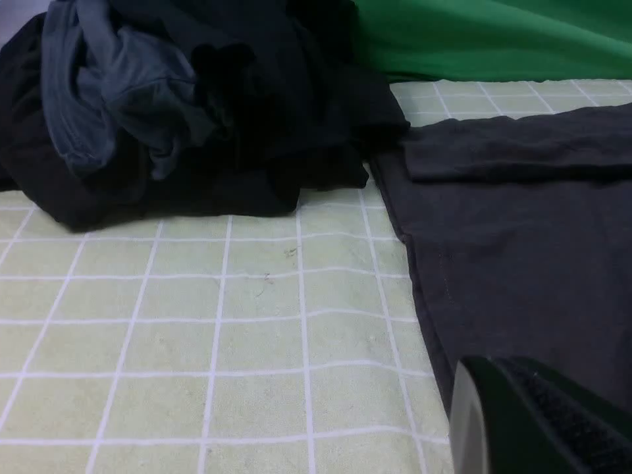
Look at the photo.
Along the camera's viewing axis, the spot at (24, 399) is 0.280 meters out.
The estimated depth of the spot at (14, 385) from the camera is 0.287 meters.
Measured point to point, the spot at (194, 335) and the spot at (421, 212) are 0.187 meters apart.
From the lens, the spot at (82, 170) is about 0.352 meters away.
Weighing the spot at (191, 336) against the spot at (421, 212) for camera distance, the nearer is the spot at (191, 336).
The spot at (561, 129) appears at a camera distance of 0.504 meters.
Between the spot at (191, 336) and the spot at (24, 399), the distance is 0.087 meters.
